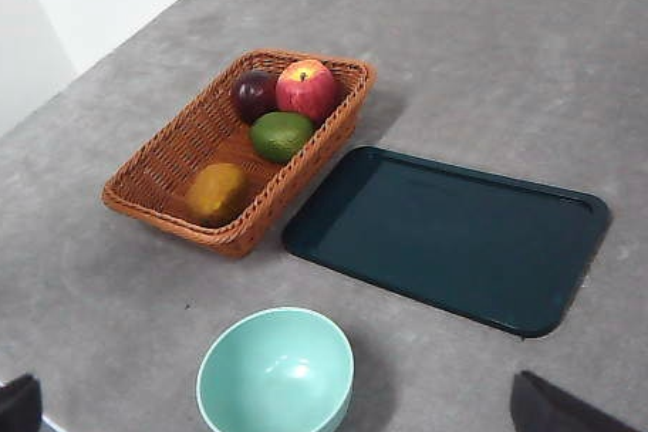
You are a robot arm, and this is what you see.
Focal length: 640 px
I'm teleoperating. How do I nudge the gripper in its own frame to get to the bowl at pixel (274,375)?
Left 0.001 meters, then down 0.221 meters, then forward 0.343 meters.

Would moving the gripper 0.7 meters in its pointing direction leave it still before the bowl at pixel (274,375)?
No.

